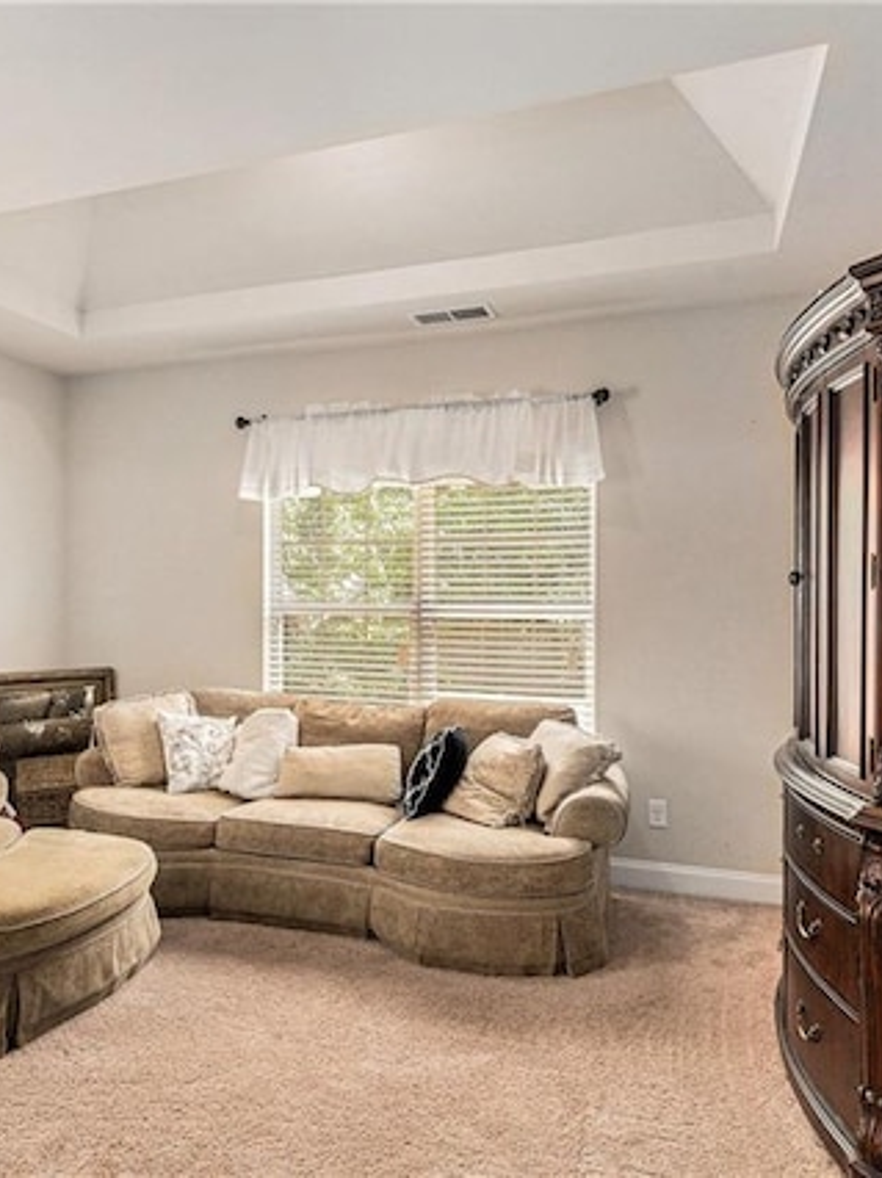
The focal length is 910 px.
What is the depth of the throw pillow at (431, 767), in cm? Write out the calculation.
Edge pixels: (459, 727), (410, 819)
Real size ≈ 42.9 cm
Size in the image = √((459 − 410)² + (819 − 727)²) = 104 px
Distance from the camera = focal length × real size / size in the image = 910 × 42.9 / 104 = 375.4 cm
